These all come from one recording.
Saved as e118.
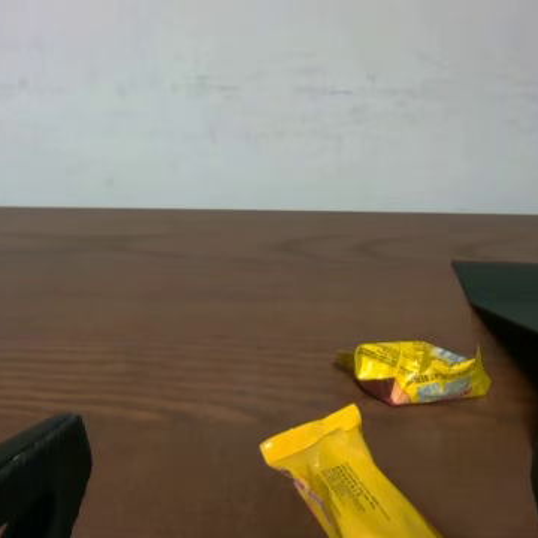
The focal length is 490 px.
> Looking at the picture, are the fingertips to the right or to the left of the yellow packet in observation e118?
Left.
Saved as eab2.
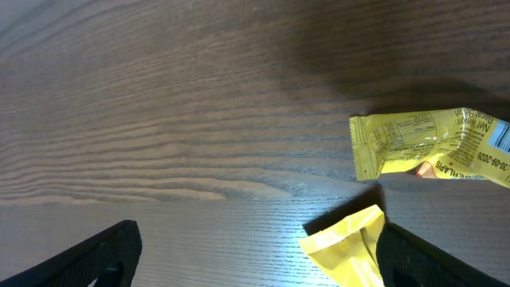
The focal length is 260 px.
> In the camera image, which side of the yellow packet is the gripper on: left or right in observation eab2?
Left.
